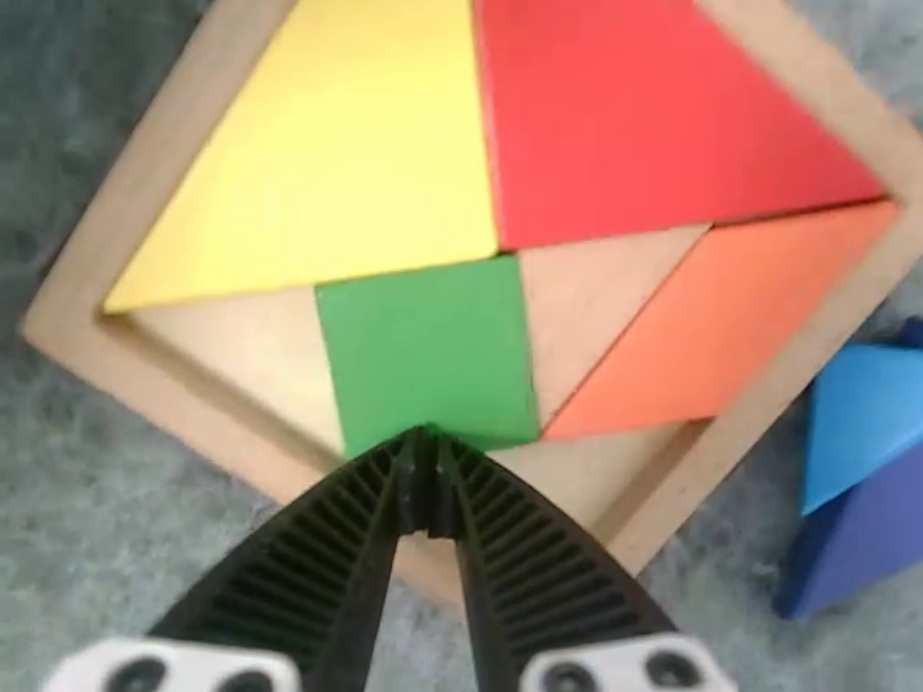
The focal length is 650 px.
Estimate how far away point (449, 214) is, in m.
0.111
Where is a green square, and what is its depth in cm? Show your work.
Pixel: (427, 348)
Edge pixels: (331, 376), (529, 347)
Size in the image = sqrt((529 - 331)^2 + (376 - 347)^2) = 200 px
Actual size ≈ 3.6 cm
Distance from the camera = focal length * actual size / size in the image = 650 * 3.6 / 200 = 11.7 cm
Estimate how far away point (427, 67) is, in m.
0.105
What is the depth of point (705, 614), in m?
0.141
